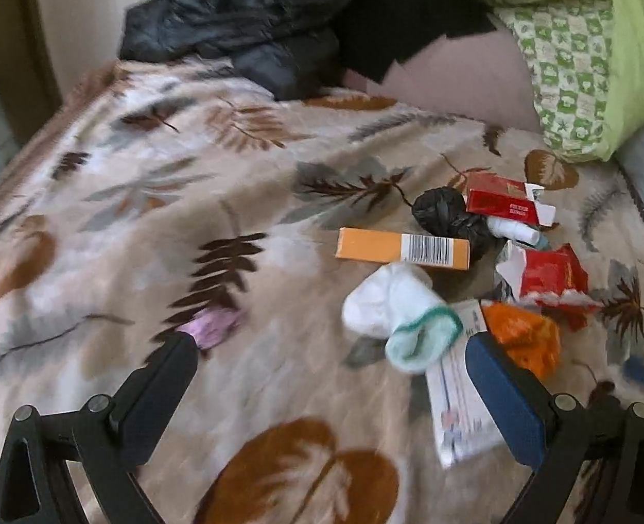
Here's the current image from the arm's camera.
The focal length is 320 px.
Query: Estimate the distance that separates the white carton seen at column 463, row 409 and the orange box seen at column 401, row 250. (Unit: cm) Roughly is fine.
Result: ~12 centimetres.
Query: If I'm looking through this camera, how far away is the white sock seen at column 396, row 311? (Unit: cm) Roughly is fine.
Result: ~18 centimetres.
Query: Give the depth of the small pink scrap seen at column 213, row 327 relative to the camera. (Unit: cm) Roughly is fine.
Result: ~23 centimetres.
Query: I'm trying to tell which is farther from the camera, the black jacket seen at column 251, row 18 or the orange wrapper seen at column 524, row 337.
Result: The black jacket.
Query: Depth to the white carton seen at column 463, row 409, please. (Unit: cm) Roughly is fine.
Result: ~18 centimetres.
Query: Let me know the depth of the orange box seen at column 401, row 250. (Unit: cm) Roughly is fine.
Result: ~23 centimetres.
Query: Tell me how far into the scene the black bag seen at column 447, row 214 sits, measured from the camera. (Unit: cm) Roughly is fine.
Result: ~28 centimetres.
